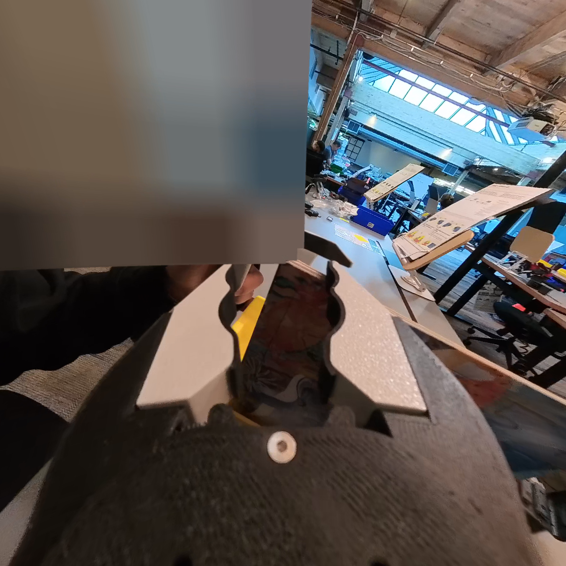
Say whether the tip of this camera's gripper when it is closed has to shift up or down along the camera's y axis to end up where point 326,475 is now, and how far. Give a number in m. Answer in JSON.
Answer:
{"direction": "down", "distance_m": 0.052}

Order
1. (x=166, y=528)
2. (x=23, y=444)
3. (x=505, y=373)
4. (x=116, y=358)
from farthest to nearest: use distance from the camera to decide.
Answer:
(x=116, y=358) → (x=23, y=444) → (x=505, y=373) → (x=166, y=528)

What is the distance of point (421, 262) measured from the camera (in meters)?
0.849

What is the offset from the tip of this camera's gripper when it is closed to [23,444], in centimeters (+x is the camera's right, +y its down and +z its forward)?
(-30.6, 20.5, 12.7)

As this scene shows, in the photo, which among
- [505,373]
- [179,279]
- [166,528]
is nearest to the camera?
[166,528]

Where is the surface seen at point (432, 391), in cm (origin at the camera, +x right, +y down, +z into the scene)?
(4.1, 3.0, 6.5)

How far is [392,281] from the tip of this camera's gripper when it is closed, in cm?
95.0

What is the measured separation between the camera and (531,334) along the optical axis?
202.8cm

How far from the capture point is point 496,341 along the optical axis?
2314mm

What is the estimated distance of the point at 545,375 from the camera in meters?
1.713

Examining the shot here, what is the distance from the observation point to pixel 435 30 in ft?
12.408

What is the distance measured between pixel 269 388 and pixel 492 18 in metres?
6.065

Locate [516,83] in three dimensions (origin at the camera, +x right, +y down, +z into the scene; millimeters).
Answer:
(4308, -3683, 4379)

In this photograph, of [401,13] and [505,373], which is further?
[401,13]

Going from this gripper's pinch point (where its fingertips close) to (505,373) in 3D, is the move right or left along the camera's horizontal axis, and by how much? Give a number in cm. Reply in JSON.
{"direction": "right", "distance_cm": 14.2}

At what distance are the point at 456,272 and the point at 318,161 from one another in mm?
3119

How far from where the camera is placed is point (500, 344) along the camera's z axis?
7.595 feet

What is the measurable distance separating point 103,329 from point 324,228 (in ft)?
3.598

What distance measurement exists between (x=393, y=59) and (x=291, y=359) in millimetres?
6474

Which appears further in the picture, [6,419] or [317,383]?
[6,419]

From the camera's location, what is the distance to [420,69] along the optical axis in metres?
4.526

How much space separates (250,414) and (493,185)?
1290 millimetres

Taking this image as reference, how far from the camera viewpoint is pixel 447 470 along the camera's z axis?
5.0cm

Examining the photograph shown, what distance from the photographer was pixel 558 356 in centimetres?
208.7

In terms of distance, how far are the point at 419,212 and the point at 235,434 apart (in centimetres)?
566.6

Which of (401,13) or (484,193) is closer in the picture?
(484,193)

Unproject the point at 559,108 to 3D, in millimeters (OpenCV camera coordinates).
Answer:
(4953, -3120, 4256)
